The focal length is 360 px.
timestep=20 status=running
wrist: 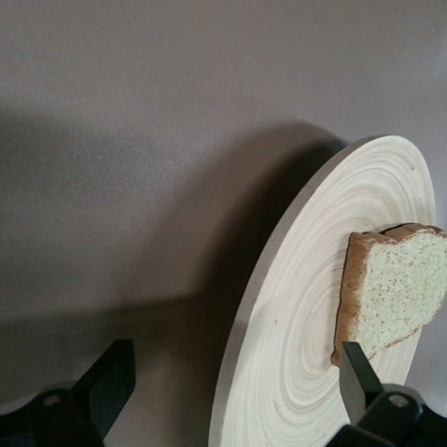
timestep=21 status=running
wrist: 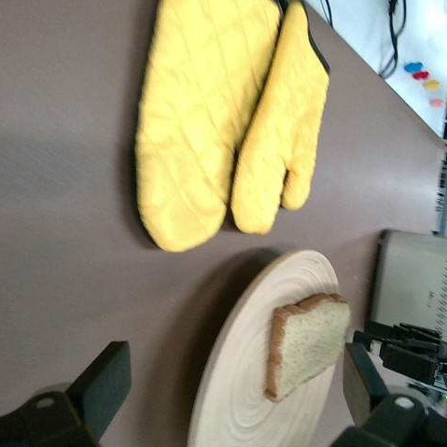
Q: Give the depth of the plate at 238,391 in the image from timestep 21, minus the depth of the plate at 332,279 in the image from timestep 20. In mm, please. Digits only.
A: 102
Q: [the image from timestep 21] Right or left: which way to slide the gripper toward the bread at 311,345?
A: right
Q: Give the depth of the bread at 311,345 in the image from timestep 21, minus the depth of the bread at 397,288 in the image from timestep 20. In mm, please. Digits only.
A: 129
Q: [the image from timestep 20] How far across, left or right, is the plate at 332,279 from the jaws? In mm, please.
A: right by 67
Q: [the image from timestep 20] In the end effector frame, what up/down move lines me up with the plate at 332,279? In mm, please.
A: up by 11
